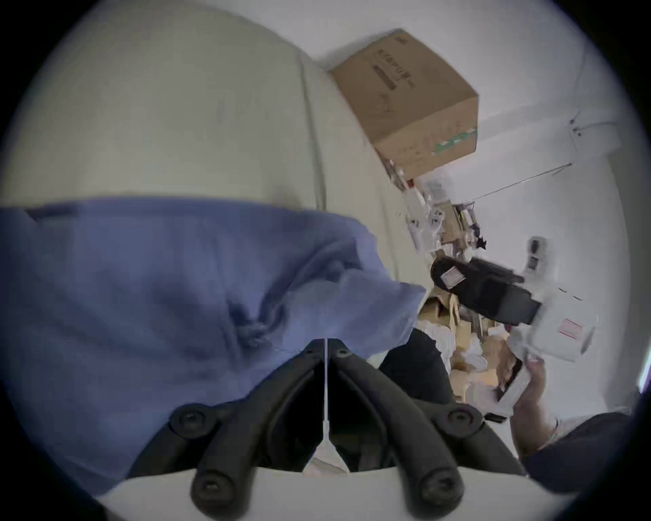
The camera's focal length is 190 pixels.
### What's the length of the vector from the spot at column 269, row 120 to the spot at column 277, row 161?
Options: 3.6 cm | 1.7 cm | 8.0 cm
8.0 cm

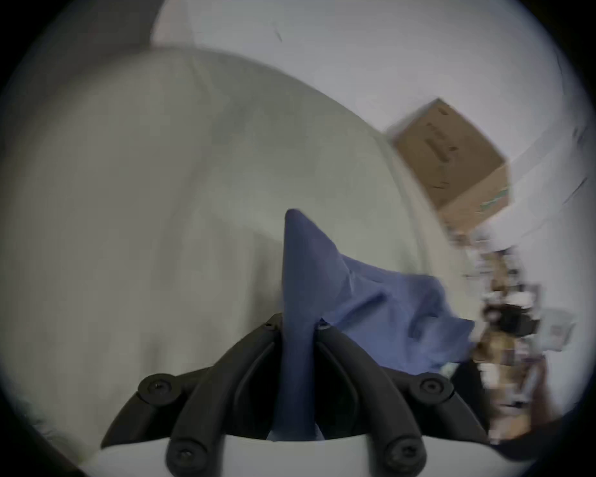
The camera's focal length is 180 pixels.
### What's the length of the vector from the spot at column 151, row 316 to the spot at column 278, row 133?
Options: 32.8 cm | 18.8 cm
32.8 cm

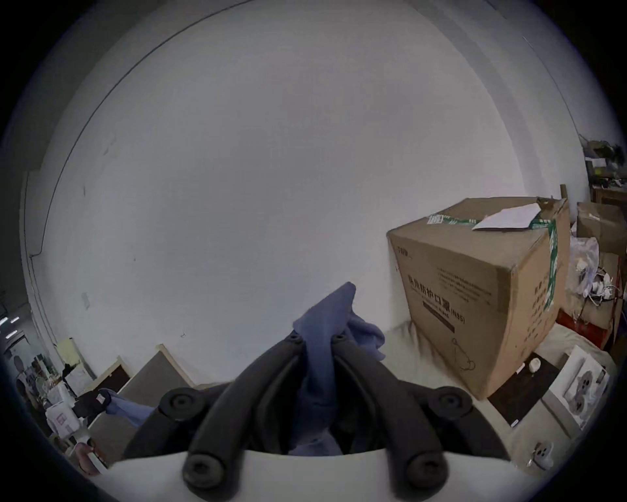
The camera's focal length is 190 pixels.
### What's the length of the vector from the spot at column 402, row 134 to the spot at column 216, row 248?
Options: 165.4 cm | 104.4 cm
104.4 cm

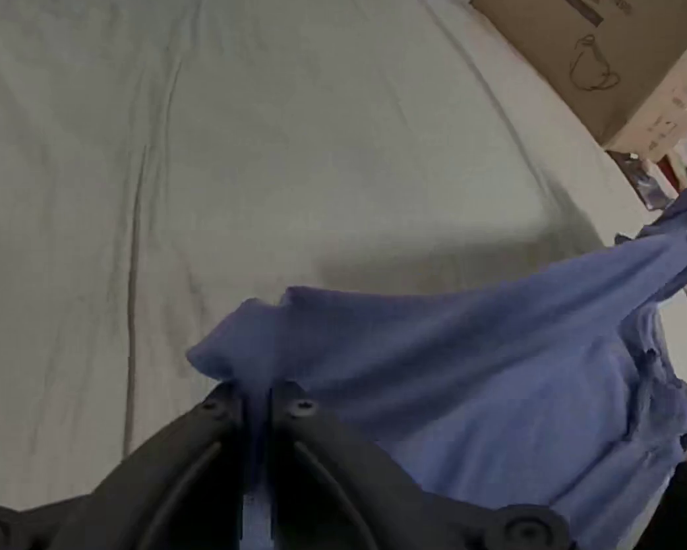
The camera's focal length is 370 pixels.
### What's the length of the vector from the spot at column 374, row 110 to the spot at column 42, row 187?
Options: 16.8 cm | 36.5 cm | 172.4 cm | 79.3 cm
36.5 cm

